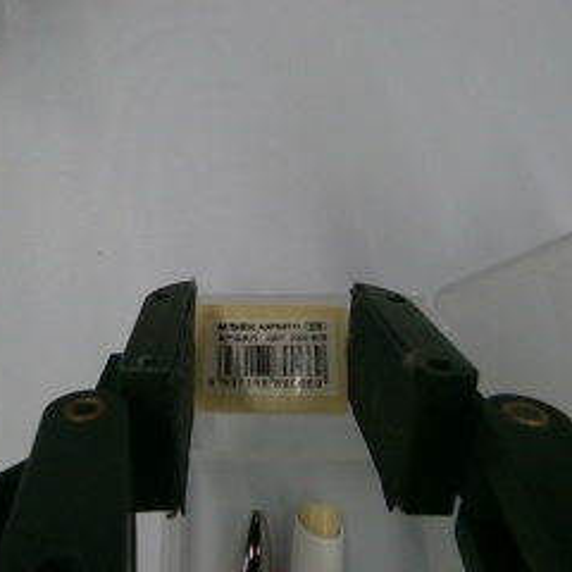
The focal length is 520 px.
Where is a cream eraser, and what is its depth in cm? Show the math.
Location: (272, 356)
Edges: (270, 410), (272, 300)
Apparent size = √((272 - 270)² + (410 - 300)²) = 110 px
Real size ≈ 2.0 cm
Depth = focal length × real size / apparent size = 520 × 2.0 / 110 = 9.5 cm
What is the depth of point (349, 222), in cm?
17.4
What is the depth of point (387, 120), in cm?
18.9
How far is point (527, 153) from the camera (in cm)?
18.2
